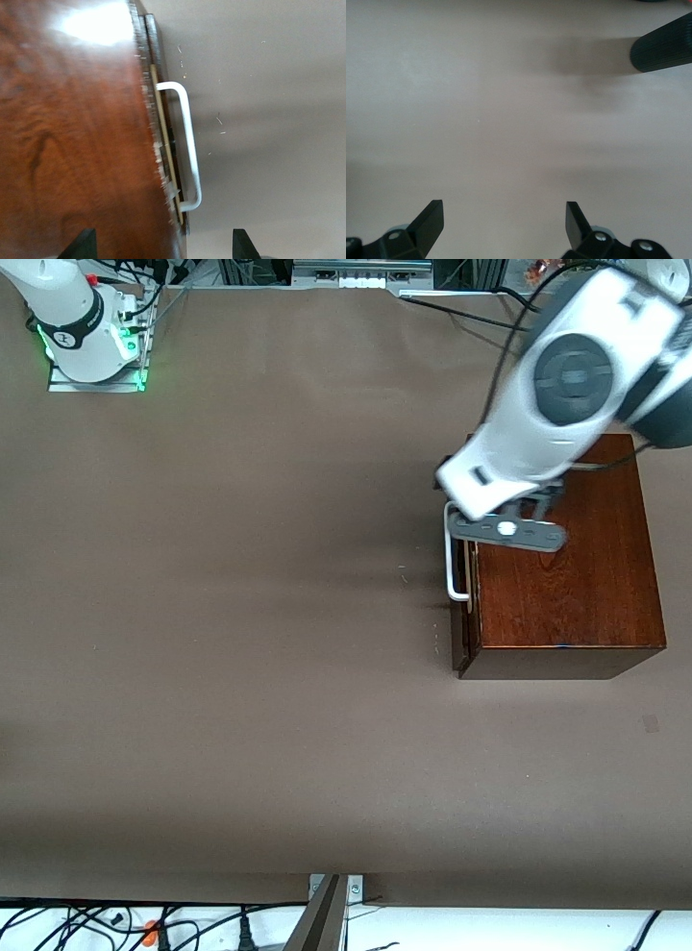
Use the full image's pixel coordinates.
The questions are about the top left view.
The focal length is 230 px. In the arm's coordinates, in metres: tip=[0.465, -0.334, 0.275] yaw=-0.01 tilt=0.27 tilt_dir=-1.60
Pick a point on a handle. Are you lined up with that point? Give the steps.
Handle: at (189, 145)
Where the gripper would land: (169, 174)
Gap right in the image ≈ 0.022 m
Gap up in the image ≈ 0.016 m
Image right, in the arm's axes = (cos(yaw), sin(yaw)) = (cos(-0.01), sin(-0.01)) = (1.000, -0.010)
Image up, in the arm's axes = (-sin(yaw), cos(yaw)) = (0.010, 1.000)
Move = gap right * image right + gap up * image up = 0.022 * (1.000, -0.010) + 0.016 * (0.010, 1.000) = (0.022, 0.016) m
Goal = tip + move = (0.465, -0.334) + (0.022, 0.016) = (0.487, -0.318) m
Distance to move = sqrt(0.022^2 + 0.016^2) = 0.027 m
Lined up (within 0.02 m)? 0.027 >= 0.02, so no
